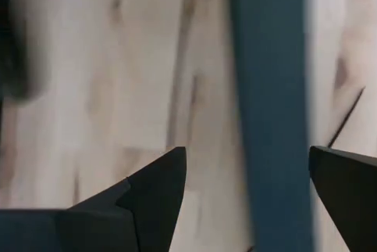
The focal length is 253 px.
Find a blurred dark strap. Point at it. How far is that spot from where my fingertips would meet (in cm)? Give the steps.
Where the fingertips would meet: pixel (247, 155), depth ≈ 10.9 cm
Blurred dark strap: pixel (273, 103), depth ≈ 20.2 cm
Forward = object depth − fingertip depth = 20.2 − 10.9 = 9.3 cm
Right of the fingertips ≈ 3.0 cm
Down from the fingertips ≈ -2.6 cm
Distance = √(forward² + right² + down²) = √(9.3² + 3.0² + (-2.6)²) = 10.1 cm
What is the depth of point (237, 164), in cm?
20.9
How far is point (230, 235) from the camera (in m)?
0.21
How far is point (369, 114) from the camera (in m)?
0.21
